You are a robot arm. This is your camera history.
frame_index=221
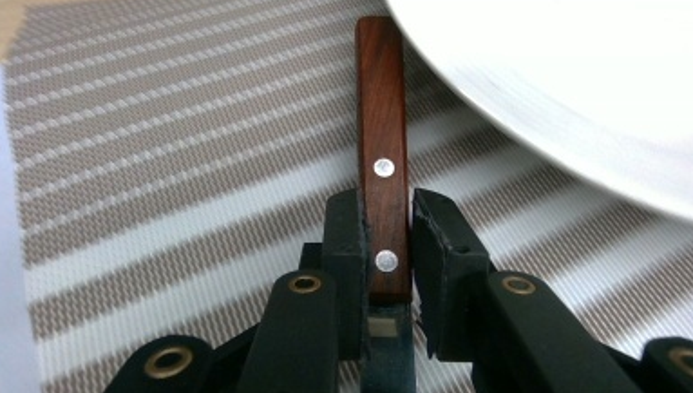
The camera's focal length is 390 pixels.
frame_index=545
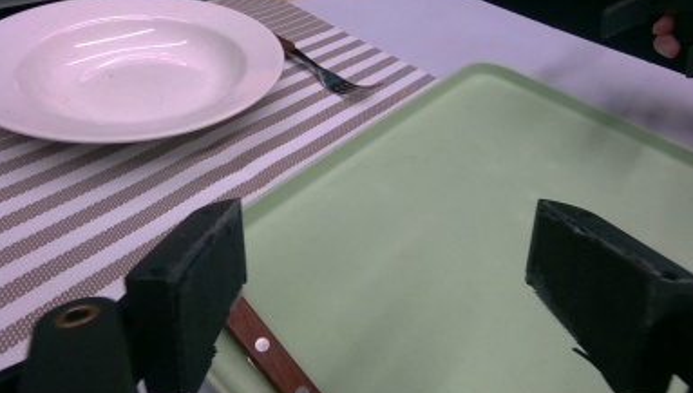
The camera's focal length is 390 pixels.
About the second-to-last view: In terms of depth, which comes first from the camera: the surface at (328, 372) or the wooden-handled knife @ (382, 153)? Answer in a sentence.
For the surface at (328, 372) versus the wooden-handled knife @ (382, 153), closer to the camera is the surface at (328, 372).
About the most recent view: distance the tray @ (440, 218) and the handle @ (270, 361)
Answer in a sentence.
The handle @ (270, 361) lies at a distance from the tray @ (440, 218) of about 0.136 metres.
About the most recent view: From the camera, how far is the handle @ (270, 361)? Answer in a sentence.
The depth of the handle @ (270, 361) is 0.166 metres.
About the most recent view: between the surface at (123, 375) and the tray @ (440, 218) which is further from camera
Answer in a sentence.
Of the two, the surface at (123, 375) and the tray @ (440, 218), the farther is the tray @ (440, 218).
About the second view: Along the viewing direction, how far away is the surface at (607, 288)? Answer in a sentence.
Along the camera's viewing axis, the surface at (607, 288) is 0.073 metres out.
